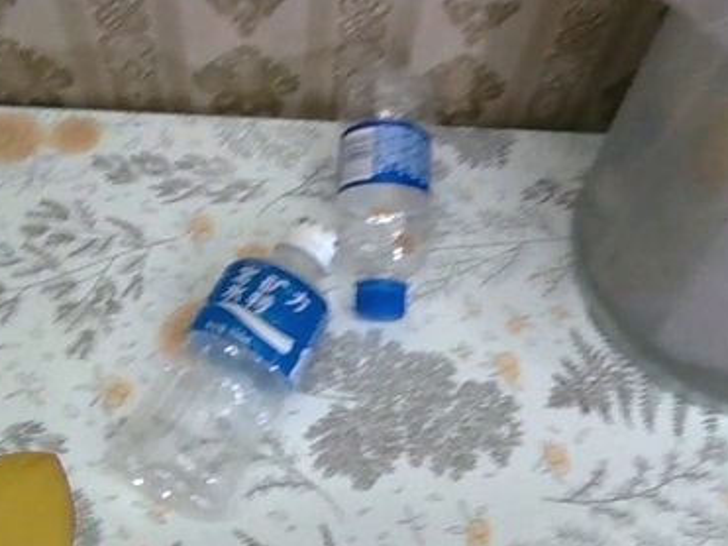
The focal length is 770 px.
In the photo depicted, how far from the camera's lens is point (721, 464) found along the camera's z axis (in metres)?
0.44

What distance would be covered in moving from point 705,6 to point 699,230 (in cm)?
11.2

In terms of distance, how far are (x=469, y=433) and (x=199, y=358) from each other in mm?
157

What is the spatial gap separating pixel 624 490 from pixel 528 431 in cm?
6.2

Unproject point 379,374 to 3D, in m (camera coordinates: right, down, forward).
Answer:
(0.010, 0.057, 0.447)

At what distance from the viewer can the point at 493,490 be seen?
1.390 feet

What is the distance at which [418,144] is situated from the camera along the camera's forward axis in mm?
453

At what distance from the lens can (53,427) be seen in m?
0.42

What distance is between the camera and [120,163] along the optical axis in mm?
492

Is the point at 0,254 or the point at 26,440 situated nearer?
the point at 26,440

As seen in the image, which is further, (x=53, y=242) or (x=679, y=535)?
(x=53, y=242)

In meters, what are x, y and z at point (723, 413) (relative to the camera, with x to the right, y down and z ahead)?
(0.219, 0.086, 0.455)

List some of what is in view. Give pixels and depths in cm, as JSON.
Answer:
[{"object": "white-capped bottle", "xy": [240, 342], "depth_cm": 38.3}, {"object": "blue-capped bottle", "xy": [383, 193], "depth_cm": 43.9}]

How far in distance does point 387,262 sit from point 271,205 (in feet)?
0.31

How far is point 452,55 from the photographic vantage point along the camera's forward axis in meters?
0.49

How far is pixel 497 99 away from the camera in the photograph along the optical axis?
0.53 meters

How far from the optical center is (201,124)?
0.51 meters

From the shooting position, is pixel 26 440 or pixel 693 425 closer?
pixel 26 440
